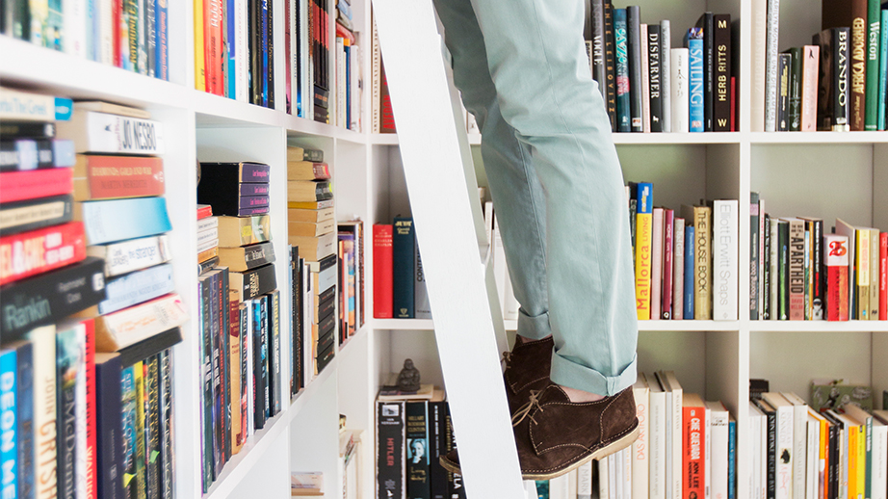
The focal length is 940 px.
### Whats the length of the yellow book seen at (643, 249)
1 ft

### Identify the larger of the red book seen at (667, 262) and the brown suede boot seen at (567, 432).
(1) the red book
(2) the brown suede boot
2

### What depth does the camera see the white book seen at (724, 260) at?
(1) 6 ft
(2) 9 ft
1

### distance from the white book seen at (724, 260) to the black book seen at (274, 351)?
(1) 3 ft
(2) 7 ft
(3) 2 ft
1

